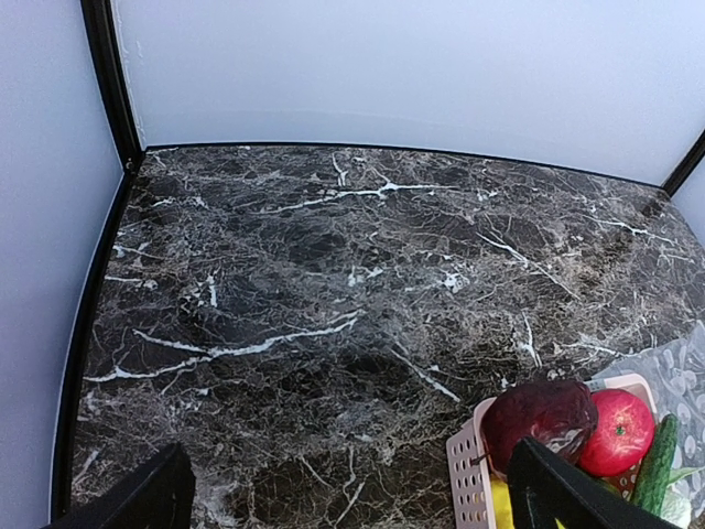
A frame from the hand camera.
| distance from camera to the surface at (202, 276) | 385 mm |
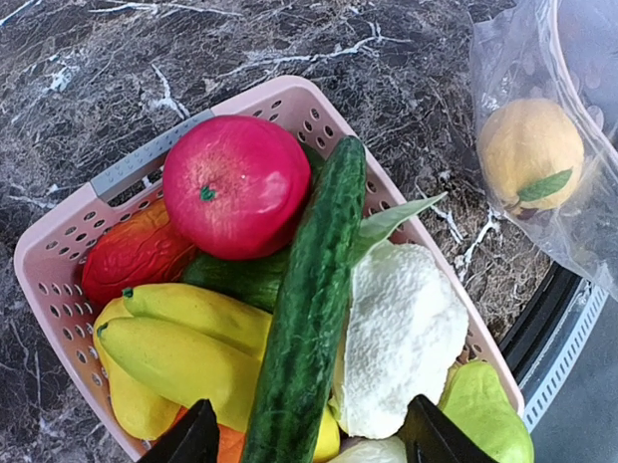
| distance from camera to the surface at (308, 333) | 123 mm |
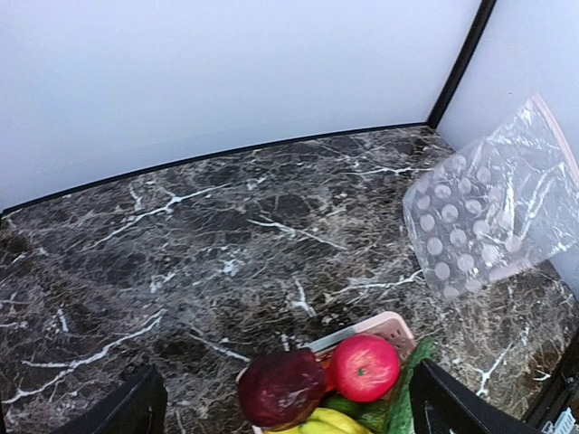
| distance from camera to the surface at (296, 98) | 613 mm |
